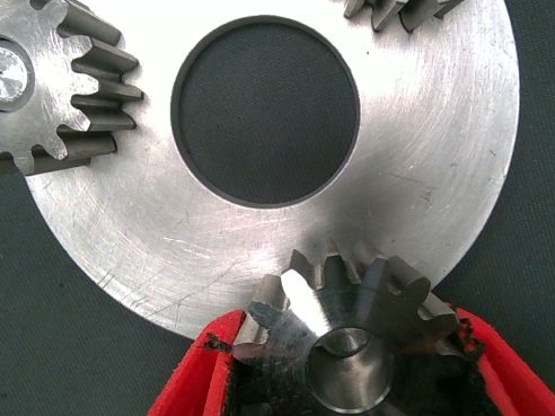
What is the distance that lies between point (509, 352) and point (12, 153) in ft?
0.349

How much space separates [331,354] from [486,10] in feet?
0.315

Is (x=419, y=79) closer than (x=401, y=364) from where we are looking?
No

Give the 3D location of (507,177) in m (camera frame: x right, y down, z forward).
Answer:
(0.068, -0.009, 0.124)

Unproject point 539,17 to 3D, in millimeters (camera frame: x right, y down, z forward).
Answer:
(74, -54, 116)

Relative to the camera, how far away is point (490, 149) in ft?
0.383

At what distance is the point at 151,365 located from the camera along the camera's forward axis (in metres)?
0.140

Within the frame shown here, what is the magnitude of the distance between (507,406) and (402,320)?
2.1 cm

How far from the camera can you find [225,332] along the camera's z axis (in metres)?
0.086

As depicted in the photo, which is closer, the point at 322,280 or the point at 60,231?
the point at 322,280

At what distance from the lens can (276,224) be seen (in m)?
0.124

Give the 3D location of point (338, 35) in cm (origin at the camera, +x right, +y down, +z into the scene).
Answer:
(1.6, -4.6, 11.3)

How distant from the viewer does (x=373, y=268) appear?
7.6cm

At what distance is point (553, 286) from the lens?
5.11 inches

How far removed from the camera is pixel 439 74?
114 millimetres

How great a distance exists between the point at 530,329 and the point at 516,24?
0.306 ft

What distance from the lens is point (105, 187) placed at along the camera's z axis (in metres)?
0.123

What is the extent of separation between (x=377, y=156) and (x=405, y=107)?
0.015 m

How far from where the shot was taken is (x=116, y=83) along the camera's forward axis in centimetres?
10.3

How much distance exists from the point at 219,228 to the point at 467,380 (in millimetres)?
75

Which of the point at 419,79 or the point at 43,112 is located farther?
the point at 419,79
